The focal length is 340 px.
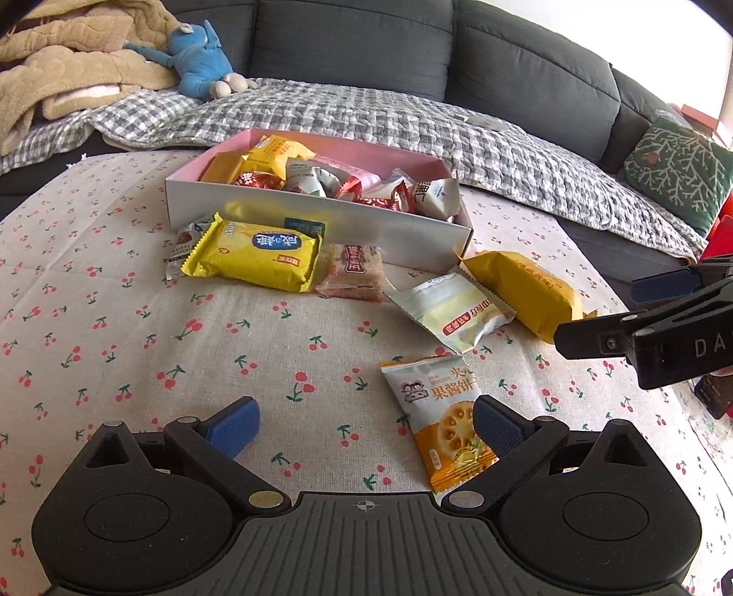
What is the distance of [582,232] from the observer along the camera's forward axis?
18.52 inches

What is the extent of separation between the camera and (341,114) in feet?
1.452

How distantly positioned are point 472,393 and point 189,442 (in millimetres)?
136

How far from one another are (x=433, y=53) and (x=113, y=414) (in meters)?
1.046

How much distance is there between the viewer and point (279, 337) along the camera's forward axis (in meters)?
0.193

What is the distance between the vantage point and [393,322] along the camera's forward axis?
21.9cm

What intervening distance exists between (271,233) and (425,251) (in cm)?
11.6

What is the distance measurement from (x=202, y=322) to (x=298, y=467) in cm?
10.4

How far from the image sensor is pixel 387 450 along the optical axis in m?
0.153

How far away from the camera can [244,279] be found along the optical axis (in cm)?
21.1

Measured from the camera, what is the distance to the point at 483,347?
0.712 ft

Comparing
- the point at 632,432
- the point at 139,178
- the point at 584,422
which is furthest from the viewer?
the point at 139,178

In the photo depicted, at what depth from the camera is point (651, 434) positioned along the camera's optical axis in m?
0.180

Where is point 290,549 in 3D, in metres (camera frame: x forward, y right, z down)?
(0.048, -0.013, 0.040)

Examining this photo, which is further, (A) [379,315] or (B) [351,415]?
(A) [379,315]

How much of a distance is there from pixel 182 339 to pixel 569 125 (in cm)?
111.5

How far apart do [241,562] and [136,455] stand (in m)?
0.046

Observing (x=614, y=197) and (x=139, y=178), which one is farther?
(x=614, y=197)

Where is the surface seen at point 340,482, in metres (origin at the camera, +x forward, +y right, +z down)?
(0.137, -0.012, 0.072)

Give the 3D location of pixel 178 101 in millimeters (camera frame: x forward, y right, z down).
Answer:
(519, -388, -442)

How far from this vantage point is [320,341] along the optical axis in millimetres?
197

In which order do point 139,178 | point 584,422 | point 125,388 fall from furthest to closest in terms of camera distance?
point 139,178
point 584,422
point 125,388

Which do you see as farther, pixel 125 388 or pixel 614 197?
pixel 614 197
